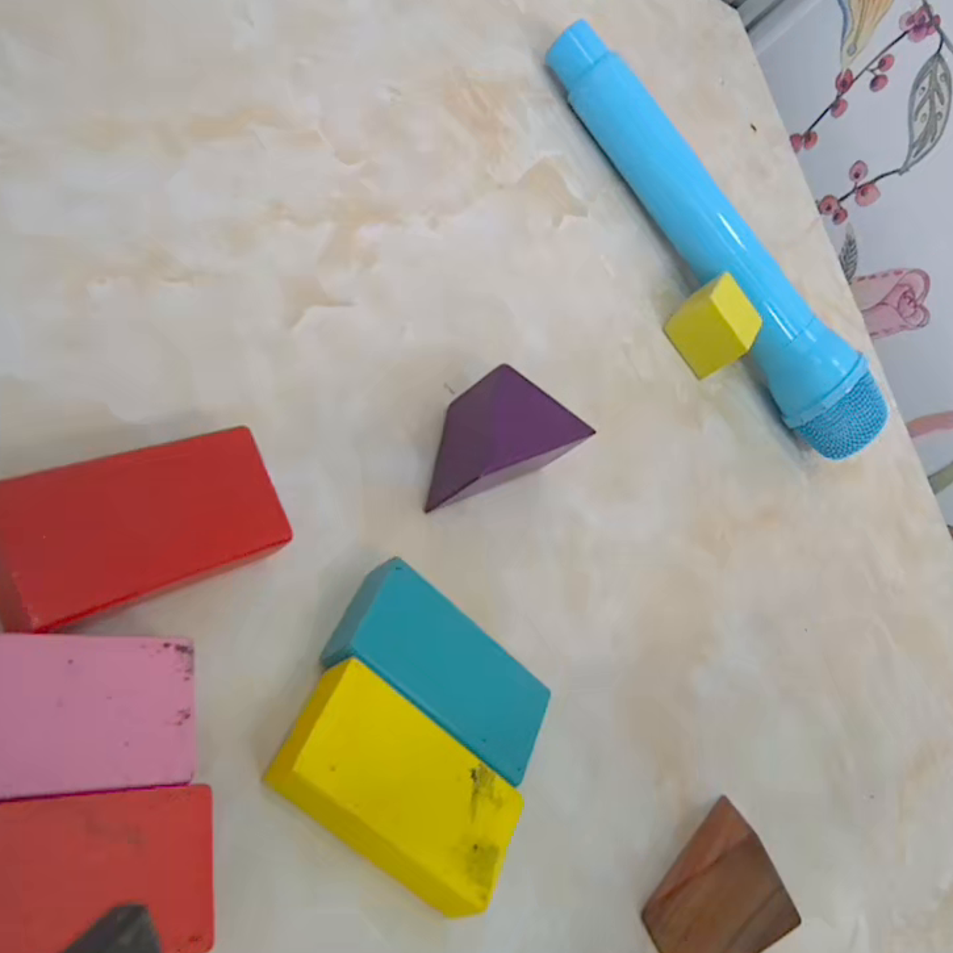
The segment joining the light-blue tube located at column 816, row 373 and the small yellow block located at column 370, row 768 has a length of 288 mm.
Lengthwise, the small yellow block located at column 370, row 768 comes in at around 62 mm.
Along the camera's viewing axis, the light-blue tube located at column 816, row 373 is 424 mm out.
